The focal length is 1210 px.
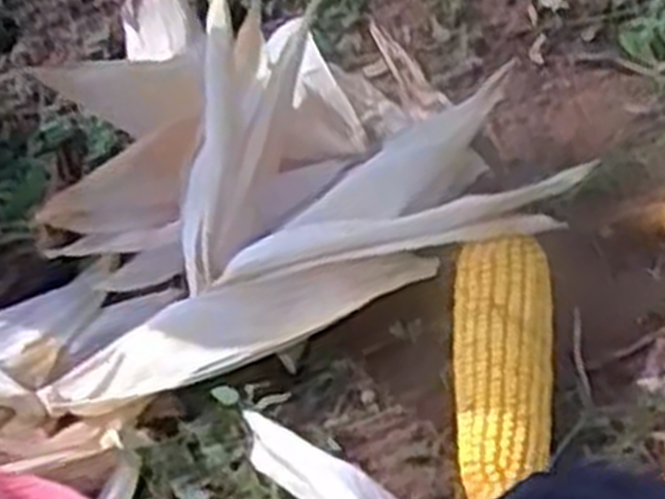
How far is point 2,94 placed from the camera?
3.909 feet

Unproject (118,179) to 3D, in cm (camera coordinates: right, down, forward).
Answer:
(-15.8, -5.2, 90.7)

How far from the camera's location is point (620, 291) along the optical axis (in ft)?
2.706

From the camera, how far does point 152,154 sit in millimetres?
905

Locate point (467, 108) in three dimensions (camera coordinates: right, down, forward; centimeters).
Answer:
(9.8, -10.3, 87.6)

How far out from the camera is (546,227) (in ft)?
2.608

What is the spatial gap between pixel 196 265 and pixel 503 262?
0.221m

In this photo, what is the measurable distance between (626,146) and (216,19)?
0.326m

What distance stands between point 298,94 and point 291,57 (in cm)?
3.0

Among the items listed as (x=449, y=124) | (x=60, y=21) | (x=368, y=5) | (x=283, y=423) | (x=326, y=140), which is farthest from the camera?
(x=60, y=21)

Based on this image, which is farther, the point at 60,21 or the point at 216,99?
the point at 60,21

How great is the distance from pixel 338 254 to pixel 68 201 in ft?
0.681

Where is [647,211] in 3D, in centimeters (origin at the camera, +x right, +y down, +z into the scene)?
(22.1, -2.6, 83.5)

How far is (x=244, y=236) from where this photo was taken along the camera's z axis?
2.893ft

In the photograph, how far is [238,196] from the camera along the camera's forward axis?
896 mm

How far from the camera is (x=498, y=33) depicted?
1.018 meters

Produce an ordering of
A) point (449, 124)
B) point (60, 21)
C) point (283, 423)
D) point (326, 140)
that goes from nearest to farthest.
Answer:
1. point (283, 423)
2. point (449, 124)
3. point (326, 140)
4. point (60, 21)

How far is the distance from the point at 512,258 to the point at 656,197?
14.8 cm

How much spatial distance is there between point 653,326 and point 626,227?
0.235 ft

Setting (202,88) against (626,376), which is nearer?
(626,376)

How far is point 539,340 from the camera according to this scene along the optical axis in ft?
2.491

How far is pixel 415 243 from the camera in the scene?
80.6 centimetres

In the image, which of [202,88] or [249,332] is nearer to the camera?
[249,332]
